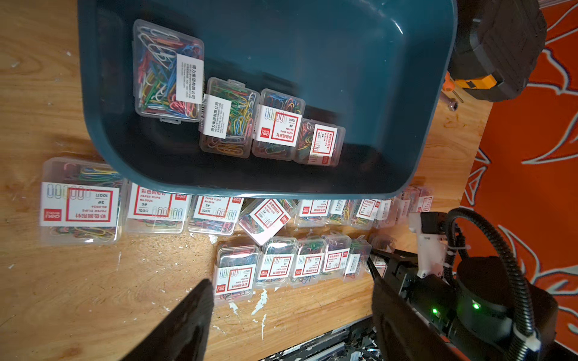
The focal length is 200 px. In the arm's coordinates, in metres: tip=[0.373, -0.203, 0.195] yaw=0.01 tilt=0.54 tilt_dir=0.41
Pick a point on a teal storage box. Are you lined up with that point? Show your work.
Teal storage box: at (344, 62)
Where the gripper would land: (222, 183)
Error right in the picture: about 0.167 m
Error up in the picture: about 0.137 m
Picture right, in the arm's axes = (cos(yaw), sin(yaw)) = (cos(0.01), sin(0.01)) = (1.000, 0.010)
Picture up, in the arm's axes = (-sin(yaw), cos(yaw)) = (-0.010, 1.000)
Move = error right * picture right + error up * picture up = 0.167 * (1.000, 0.010) + 0.137 * (-0.010, 1.000) = (0.166, 0.139) m
New position = tip + move = (0.373, -0.203) + (0.166, 0.139) = (0.539, -0.064) m
Distance to move = sqrt(0.166^2 + 0.139^2) = 0.217 m
Lined up (within 0.02 m)? 0.217 >= 0.02, so no
